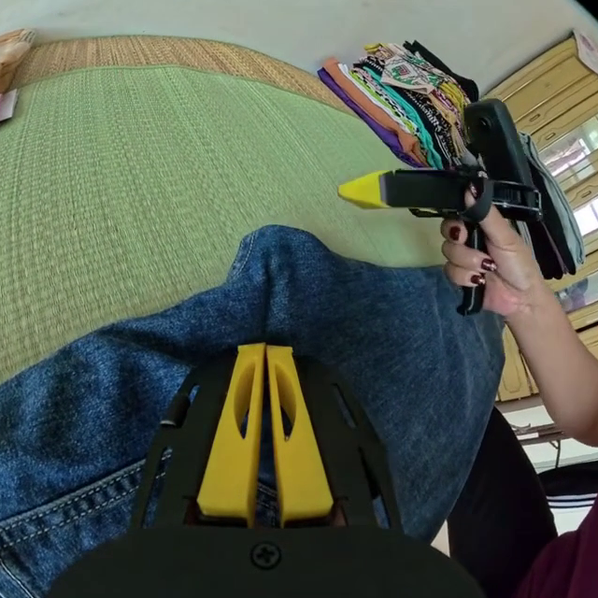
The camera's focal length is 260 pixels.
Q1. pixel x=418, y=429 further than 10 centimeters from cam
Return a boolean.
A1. True

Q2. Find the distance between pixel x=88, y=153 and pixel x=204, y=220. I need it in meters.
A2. ~0.203 meters

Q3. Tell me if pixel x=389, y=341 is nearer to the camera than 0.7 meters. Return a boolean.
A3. True

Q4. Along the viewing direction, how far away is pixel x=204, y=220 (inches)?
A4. ~12.5 inches

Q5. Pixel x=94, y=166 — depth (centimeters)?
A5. ~26.1 centimeters

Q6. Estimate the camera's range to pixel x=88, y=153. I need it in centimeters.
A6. ~26.3 centimeters

